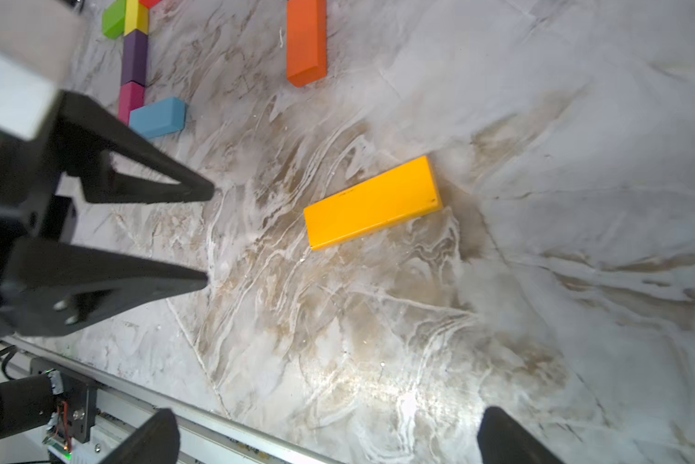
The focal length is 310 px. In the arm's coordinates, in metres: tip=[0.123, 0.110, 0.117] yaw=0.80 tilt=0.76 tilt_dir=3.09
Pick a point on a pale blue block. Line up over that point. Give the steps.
Pale blue block: at (157, 116)
Spot straight below the gripper: (427, 351)
Gap right in the image ~ -0.276 m
Gap up in the image ~ 0.197 m
Image right, in the arm's axes = (cos(yaw), sin(yaw)) = (cos(0.80), sin(0.80)) = (0.697, 0.717)
Image up, in the arm's axes = (-sin(yaw), cos(yaw)) = (-0.717, 0.697)
Move = gap right * image right + gap up * image up = -0.276 * (0.697, 0.717) + 0.197 * (-0.717, 0.697) = (-0.334, -0.061) m
Target = tip + move = (0.123, 0.110) + (-0.334, -0.061) = (-0.211, 0.049) m
Distance to move = sqrt((-0.334)**2 + (-0.061)**2) = 0.340 m
Already lined up (within 0.02 m)? 0.340 >= 0.02, so no
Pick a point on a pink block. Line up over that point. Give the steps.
Pink block: at (129, 101)
Spot straight below the gripper: (427, 351)
Gap right in the image ~ -0.335 m
Gap up in the image ~ 0.228 m
Image right, in the arm's axes = (cos(yaw), sin(yaw)) = (cos(0.80), sin(0.80)) = (0.697, 0.717)
Image up, in the arm's axes = (-sin(yaw), cos(yaw)) = (-0.717, 0.697)
Move = gap right * image right + gap up * image up = -0.335 * (0.697, 0.717) + 0.228 * (-0.717, 0.697) = (-0.397, -0.081) m
Target = tip + move = (0.123, 0.110) + (-0.397, -0.081) = (-0.274, 0.029) m
Distance to move = sqrt((-0.397)**2 + (-0.081)**2) = 0.405 m
Already lined up (within 0.02 m)? 0.405 >= 0.02, so no
